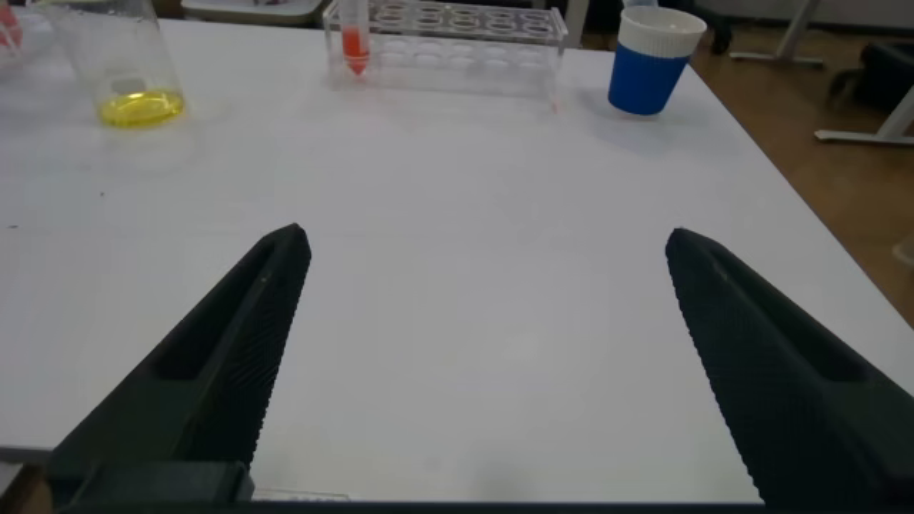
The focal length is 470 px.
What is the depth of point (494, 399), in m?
0.249
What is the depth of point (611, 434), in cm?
23.8
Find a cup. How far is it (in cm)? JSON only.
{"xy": [661, 30], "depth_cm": 41.3}
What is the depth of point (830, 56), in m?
2.838
